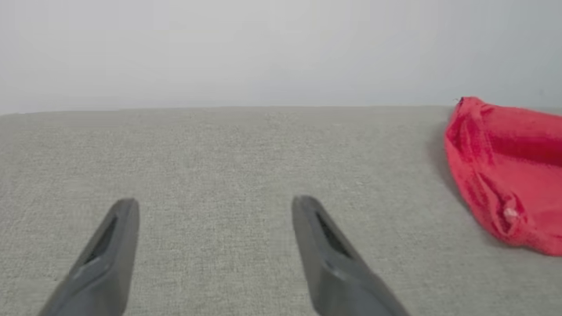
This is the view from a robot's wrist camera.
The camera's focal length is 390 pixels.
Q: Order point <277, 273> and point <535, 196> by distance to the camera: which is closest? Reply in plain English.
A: Point <277, 273> is in front.
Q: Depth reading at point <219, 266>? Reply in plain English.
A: It's about 23.8 centimetres away.
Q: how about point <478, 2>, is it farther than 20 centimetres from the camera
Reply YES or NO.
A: YES
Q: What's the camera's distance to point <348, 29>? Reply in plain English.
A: It's 54.9 centimetres away.
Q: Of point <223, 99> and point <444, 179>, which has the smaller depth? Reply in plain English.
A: Point <444, 179>, I think.
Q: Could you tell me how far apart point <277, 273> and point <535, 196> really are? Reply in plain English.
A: Straight line: 21.1 centimetres.
